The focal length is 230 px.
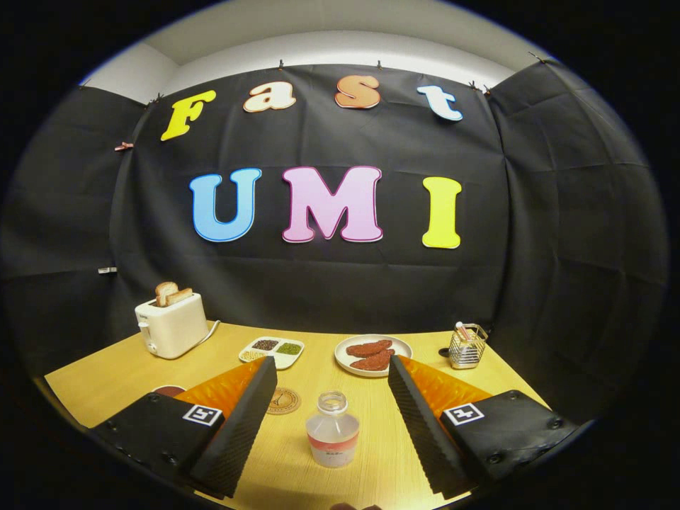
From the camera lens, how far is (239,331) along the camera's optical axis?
681 mm

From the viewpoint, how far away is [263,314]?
2.600 ft

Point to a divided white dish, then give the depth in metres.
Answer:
[272, 350], 0.537 metres

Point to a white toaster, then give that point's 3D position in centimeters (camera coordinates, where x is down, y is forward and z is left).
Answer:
[171, 326], at (20.2, 44.8, 42.9)

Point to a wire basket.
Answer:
(467, 346)

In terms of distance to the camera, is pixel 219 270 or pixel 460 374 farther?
pixel 219 270

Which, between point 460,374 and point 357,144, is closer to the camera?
point 460,374

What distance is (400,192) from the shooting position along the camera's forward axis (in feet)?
2.497

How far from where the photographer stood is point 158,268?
31.48 inches

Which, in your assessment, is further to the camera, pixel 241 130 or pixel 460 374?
pixel 241 130

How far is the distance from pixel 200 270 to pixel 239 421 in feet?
2.906

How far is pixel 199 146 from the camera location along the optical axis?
2.502ft

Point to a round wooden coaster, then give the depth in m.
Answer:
(282, 401), 0.335 m

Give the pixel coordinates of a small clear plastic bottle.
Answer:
[332,432]

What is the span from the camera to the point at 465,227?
762 millimetres

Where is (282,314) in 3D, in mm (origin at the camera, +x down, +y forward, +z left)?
(245, 789, 205)

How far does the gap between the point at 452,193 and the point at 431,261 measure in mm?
301

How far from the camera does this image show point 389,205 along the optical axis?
2.503ft

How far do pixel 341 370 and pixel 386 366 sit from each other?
10.4 cm

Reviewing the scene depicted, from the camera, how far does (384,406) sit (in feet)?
1.081

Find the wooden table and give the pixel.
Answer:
[105,382]

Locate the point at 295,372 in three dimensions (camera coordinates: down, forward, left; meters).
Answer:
(0.301, 0.453, 0.101)

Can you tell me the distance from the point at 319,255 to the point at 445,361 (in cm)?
53.6
